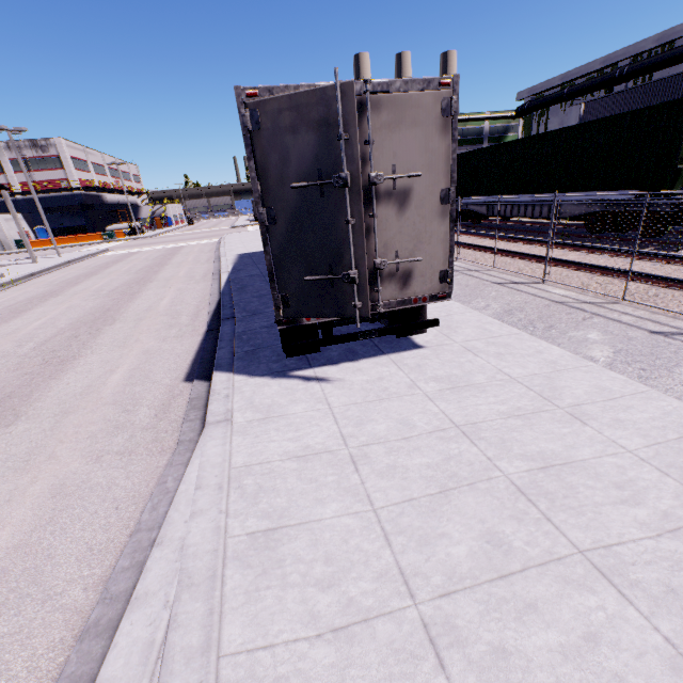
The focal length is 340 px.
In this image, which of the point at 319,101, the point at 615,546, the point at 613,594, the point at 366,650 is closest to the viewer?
the point at 366,650

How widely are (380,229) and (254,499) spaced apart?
11.9 feet

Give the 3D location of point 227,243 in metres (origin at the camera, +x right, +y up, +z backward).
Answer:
(-8.72, 7.49, -26.20)

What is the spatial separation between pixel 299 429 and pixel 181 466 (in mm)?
1406

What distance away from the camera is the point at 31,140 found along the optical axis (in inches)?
2025

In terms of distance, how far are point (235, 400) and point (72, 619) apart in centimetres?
261

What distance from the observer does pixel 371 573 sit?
7.97 ft

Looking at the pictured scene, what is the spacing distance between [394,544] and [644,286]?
328 inches

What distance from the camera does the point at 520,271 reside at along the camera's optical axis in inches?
397

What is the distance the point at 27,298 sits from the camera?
15031 mm

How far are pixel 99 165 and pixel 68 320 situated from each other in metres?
73.9

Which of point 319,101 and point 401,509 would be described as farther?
point 319,101

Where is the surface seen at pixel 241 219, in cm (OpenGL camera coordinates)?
(-2213, 2710, -7575)

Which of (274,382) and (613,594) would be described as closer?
(613,594)

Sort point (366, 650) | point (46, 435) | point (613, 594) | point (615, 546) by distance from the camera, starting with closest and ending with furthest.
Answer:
point (366, 650) → point (613, 594) → point (615, 546) → point (46, 435)

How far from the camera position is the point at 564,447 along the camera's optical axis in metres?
3.37

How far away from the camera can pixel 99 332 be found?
932 cm

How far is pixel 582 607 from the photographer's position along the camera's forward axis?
2113mm

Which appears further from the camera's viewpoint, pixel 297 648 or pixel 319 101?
pixel 319 101

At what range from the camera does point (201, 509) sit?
3.07 metres

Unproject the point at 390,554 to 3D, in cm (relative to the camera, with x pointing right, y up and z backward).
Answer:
(36, -159, -255)

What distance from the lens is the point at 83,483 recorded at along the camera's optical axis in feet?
13.0

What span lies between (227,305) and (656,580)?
9254 mm
